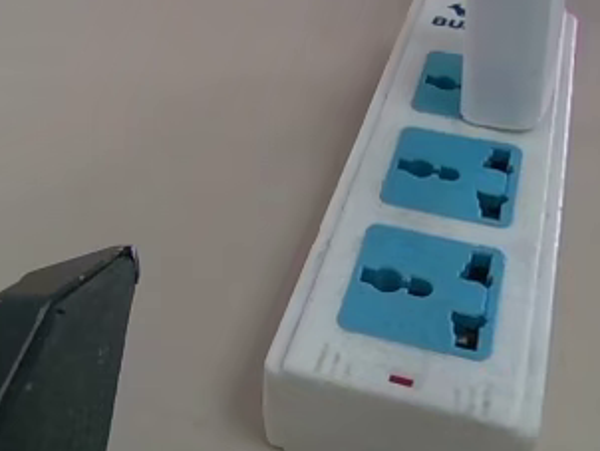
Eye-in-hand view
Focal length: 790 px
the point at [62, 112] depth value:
26.7 centimeters
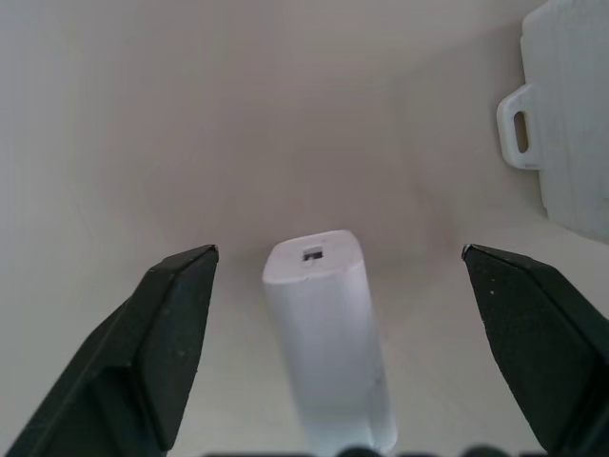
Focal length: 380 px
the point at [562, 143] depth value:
9.4 centimeters
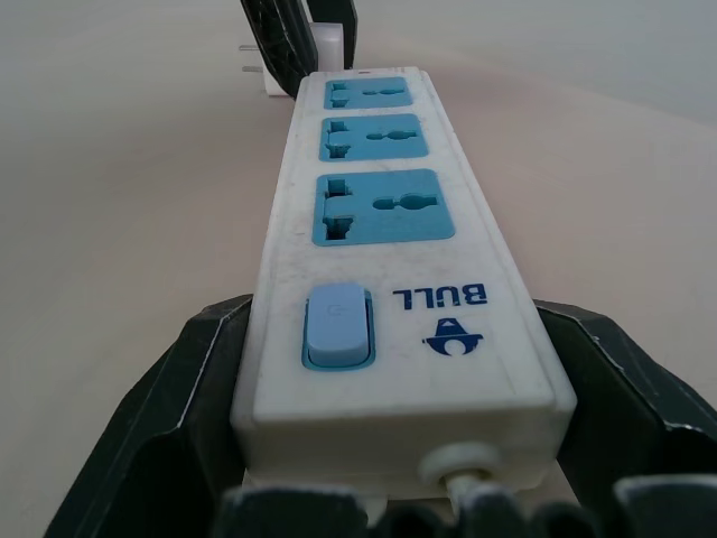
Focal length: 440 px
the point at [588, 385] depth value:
6.7 centimeters
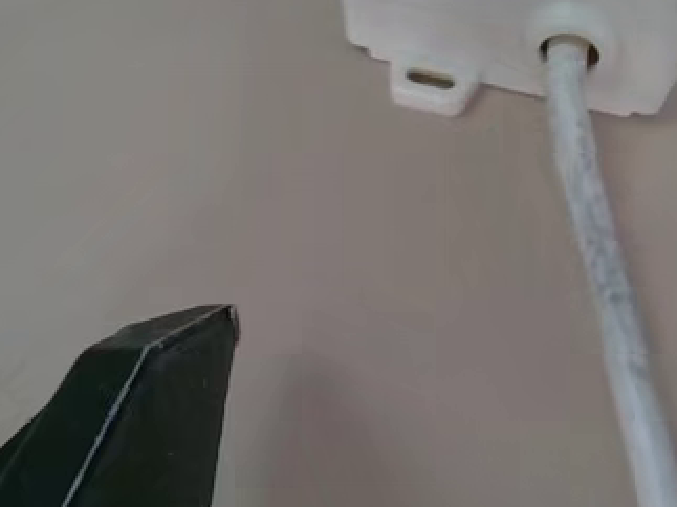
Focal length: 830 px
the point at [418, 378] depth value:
12.8 centimeters
